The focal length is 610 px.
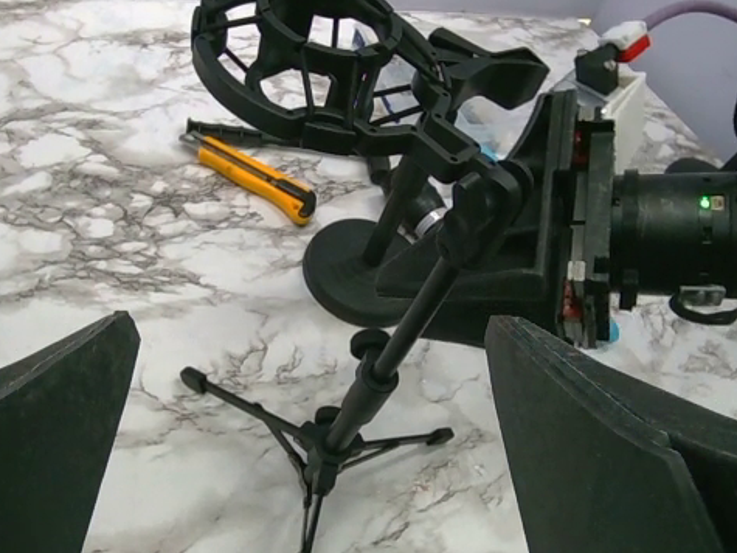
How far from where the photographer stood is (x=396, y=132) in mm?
203

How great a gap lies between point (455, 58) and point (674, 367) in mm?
385

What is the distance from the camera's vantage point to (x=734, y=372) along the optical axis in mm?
604

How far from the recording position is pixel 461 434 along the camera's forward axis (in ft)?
1.543

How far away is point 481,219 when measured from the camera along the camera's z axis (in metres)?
0.200

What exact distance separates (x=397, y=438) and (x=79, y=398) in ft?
1.137

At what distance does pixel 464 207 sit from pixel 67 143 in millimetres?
452

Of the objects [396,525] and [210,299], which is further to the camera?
[210,299]

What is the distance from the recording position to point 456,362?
0.510 m

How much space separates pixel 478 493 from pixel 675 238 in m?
0.258

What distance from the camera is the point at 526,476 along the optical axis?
0.123 metres

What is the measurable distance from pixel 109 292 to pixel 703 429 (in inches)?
17.34

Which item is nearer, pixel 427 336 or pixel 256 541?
pixel 427 336

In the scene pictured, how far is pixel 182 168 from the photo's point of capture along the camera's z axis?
54.9cm

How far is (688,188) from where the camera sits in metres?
0.264

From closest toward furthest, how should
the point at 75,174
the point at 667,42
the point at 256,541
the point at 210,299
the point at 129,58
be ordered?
the point at 256,541 → the point at 210,299 → the point at 75,174 → the point at 129,58 → the point at 667,42

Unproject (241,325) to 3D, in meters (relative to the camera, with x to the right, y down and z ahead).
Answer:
(-0.099, 0.038, 0.468)

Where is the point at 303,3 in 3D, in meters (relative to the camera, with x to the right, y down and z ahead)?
(-0.025, -0.104, 0.227)

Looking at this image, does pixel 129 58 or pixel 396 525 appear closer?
pixel 396 525

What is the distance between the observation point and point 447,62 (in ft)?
1.185

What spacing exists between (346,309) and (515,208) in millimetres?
306

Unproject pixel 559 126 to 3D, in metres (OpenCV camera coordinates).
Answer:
(0.086, -0.068, 0.275)

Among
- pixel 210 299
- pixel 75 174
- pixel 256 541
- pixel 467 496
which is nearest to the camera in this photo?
pixel 256 541
